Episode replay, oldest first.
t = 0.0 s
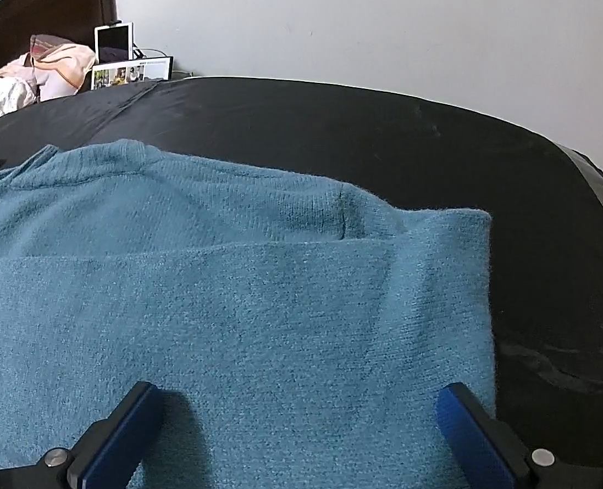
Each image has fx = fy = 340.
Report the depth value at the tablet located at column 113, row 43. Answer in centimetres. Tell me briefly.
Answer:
Maybe 76.6 cm.
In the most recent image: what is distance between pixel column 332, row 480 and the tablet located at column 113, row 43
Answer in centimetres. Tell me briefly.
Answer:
Close to 111.4 cm.
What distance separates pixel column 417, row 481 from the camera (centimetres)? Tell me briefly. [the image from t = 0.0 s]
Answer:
Maybe 8.3 cm.
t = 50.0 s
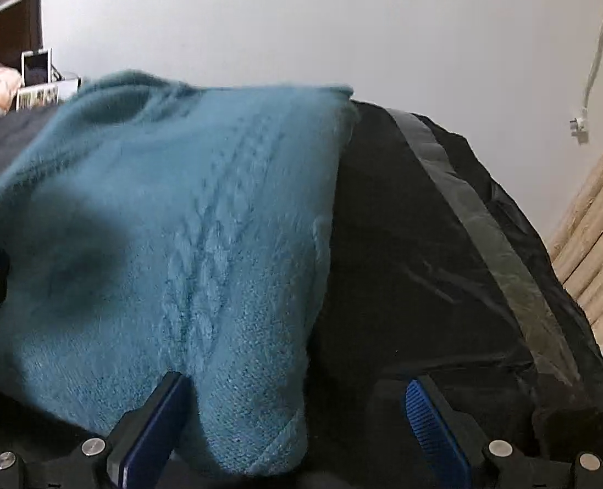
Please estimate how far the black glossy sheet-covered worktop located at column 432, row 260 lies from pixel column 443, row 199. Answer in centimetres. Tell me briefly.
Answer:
approx 9.5 cm
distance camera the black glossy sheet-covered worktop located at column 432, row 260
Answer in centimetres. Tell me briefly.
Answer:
Somewhere near 22.4 cm.
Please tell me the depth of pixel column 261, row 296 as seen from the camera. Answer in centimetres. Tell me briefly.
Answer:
Depth: 11.8 cm.
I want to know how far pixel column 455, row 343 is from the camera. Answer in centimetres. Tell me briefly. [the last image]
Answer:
Depth: 17.2 cm.
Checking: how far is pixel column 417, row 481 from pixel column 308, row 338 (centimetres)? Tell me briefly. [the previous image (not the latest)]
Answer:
Close to 6.5 cm.
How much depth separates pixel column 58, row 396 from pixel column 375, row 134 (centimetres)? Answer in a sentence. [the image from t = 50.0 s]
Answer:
Pixel column 375, row 134 is 28.2 cm farther back.
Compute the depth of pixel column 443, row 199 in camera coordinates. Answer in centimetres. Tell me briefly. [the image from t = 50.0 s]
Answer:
Roughly 29.3 cm from the viewpoint.
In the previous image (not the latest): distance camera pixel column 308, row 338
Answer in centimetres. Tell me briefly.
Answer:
About 12.1 cm from the camera.
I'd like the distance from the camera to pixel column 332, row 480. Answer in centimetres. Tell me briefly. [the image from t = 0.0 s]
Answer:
Depth: 8.6 cm.
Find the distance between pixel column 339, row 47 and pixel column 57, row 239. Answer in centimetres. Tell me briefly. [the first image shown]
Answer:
Around 81.2 cm.
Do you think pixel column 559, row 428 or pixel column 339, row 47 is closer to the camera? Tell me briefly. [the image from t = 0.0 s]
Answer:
Closer: pixel column 559, row 428
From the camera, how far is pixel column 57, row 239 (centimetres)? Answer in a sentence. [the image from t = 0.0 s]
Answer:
It's about 16.0 cm away.
